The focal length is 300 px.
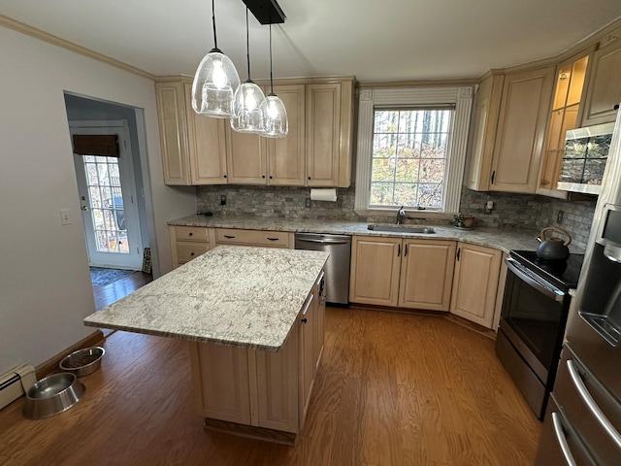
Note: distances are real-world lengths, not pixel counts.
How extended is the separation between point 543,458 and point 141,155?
3.73m

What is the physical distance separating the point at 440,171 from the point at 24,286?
374 cm

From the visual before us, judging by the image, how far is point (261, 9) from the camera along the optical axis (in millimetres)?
1574

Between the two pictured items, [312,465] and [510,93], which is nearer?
[312,465]

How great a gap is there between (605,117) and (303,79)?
2.39m

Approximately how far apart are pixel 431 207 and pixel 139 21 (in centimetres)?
305

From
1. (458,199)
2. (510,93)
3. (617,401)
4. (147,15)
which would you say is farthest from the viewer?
(458,199)

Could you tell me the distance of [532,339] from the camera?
1924 millimetres

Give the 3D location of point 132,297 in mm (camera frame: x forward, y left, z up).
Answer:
(1408, 839, -304)

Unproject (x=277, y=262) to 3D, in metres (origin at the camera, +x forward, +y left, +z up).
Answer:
(1.94, 0.22, -0.19)

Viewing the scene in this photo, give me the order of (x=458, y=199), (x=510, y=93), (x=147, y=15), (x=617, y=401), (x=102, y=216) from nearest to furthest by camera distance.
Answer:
1. (x=617, y=401)
2. (x=147, y=15)
3. (x=510, y=93)
4. (x=458, y=199)
5. (x=102, y=216)

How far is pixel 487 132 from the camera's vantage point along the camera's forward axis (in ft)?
8.97

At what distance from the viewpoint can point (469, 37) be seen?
2.03 metres

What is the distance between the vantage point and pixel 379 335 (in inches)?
107

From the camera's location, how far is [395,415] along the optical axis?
1.84 metres

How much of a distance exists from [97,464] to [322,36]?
2.82m

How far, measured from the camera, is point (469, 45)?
7.07 feet

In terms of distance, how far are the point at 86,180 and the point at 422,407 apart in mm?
4746

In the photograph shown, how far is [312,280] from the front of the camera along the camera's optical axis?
1659 mm

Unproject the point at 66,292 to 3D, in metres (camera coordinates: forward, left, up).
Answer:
(2.29, 1.87, -0.46)

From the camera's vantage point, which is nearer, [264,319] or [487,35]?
[264,319]

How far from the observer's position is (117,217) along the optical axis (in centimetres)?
415

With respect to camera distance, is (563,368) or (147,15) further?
(147,15)
